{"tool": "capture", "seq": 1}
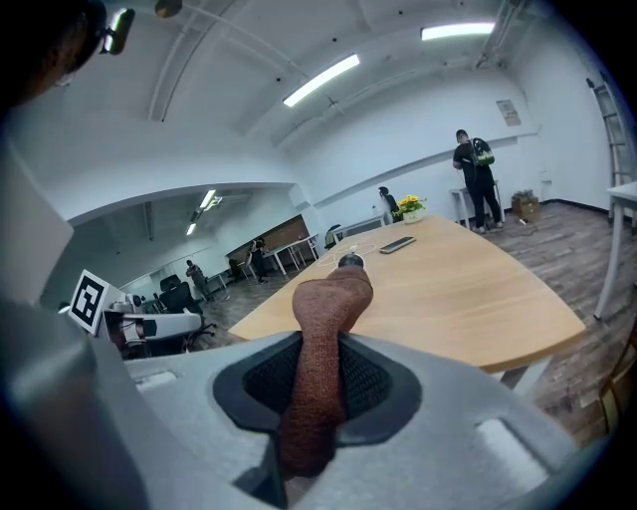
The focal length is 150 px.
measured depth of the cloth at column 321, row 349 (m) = 0.09
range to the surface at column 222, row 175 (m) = 1.95
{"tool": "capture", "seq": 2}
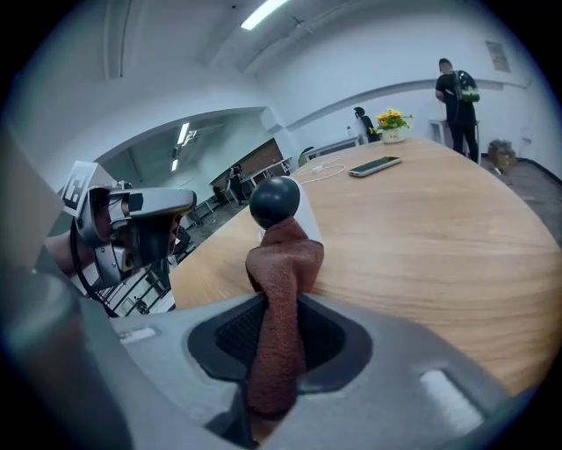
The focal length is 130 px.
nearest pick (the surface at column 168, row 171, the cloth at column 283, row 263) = cloth at column 283, row 263
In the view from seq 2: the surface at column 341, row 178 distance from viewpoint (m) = 0.37
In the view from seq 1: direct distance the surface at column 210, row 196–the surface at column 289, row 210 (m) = 2.21
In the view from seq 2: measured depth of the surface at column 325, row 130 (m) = 2.51
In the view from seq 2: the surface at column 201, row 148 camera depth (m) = 4.68
